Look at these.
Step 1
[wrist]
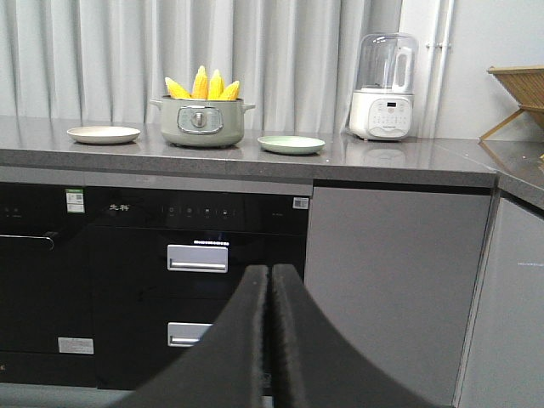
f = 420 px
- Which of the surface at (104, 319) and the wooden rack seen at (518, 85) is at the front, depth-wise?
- the surface at (104, 319)
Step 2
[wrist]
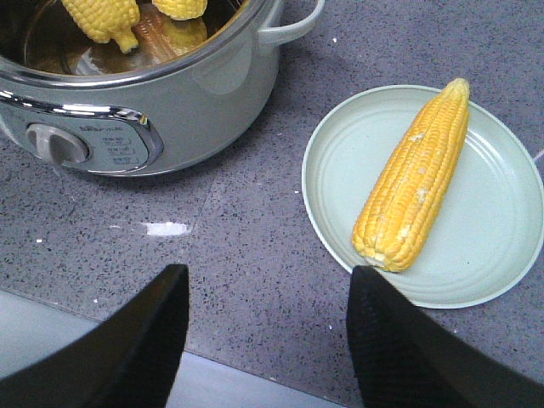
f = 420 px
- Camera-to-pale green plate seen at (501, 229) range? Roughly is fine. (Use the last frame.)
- ~35 cm
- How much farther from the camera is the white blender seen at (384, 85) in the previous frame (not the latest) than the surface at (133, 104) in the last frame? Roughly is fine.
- 124 cm
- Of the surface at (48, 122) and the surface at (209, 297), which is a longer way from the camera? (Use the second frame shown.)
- the surface at (209, 297)
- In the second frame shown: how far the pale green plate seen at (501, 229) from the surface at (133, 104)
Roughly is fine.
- ~30 cm
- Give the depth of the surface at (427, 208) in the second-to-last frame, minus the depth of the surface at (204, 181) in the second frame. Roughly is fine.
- 73 cm
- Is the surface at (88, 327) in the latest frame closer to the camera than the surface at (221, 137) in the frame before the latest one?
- yes
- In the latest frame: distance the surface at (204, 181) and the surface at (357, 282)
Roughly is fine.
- ~28 cm
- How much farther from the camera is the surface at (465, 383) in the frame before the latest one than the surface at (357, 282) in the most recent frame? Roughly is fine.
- 110 cm
